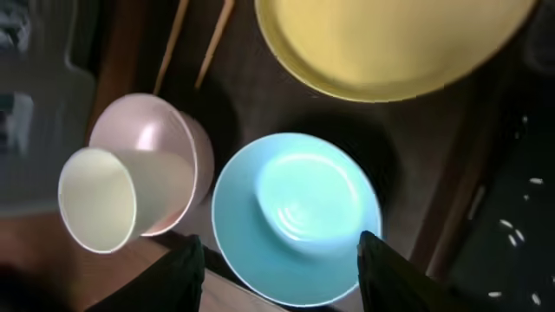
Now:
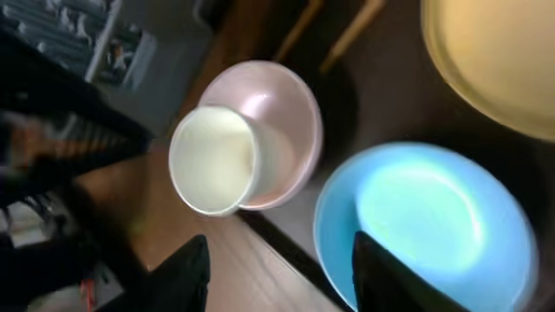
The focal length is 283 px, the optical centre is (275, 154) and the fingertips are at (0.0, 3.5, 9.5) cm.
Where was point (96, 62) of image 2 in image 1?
out of view
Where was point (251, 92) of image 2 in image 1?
[137, 126]
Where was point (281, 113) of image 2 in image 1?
[171, 139]
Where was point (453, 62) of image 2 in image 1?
[292, 47]
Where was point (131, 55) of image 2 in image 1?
[9, 118]
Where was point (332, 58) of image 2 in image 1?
[202, 74]
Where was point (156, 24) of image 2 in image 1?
[26, 84]
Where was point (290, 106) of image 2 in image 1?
[174, 129]
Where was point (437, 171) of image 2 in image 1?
[311, 152]
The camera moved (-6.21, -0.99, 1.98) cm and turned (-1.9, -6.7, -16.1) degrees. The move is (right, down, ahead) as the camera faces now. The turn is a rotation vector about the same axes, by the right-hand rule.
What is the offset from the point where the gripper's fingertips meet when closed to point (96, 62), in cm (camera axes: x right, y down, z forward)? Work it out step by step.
Match in image 1: out of view, so can't triangulate
Estimated depth ≈ 23.6 cm
Right of the camera ≈ -15.1 cm
Down from the camera ≈ -7.8 cm
From the fingertips = (right, down, depth) − fingertips = (-15.1, -7.8, 23.6) − (0.0, 3.5, 9.5) = (-15.1, -11.3, 14.1) cm
If I closed now, would that point be between the fingertips? no
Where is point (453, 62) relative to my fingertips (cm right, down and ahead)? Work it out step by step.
Match in image 1: (292, 47)
Lens distortion: small
Without the rotation = (292, 47) rotated by (1.9, 6.7, 16.1) degrees = (357, 48)
Disparity in x = 357 − 453 = -96 px
Pixels from centre = 357 − 275 = 82 px
Depth = (focal length × move right − pixels from centre × move ahead) ÷ disparity = (283 × (-6.21) − 82 × 1.98) ÷ (-96) = (-1757.43 − 162.36) ÷ (-96) = -1919.79 ÷ (-96) = 20.0 cm
Right of the camera ≈ 12.8 cm
Down from the camera ≈ -6.6 cm
From the fingertips = (right, down, depth) − fingertips = (12.8, -6.6, 20.0) − (0.0, 3.5, 9.5) = (12.8, -10.1, 10.5) cm
If I closed now, would that point be between the fingertips? no
